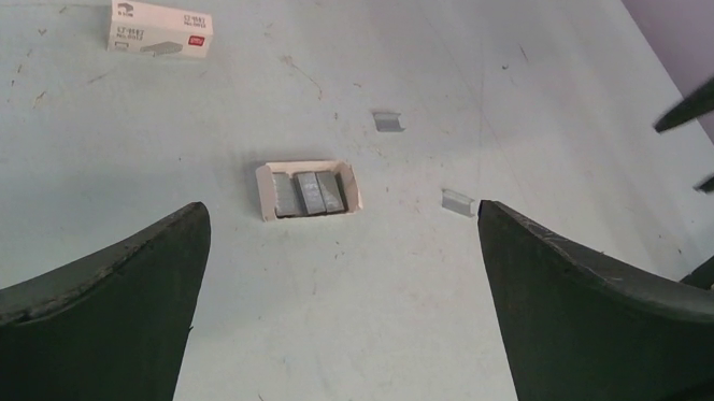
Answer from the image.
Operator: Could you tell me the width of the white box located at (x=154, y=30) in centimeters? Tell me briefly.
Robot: About 2.9 cm.
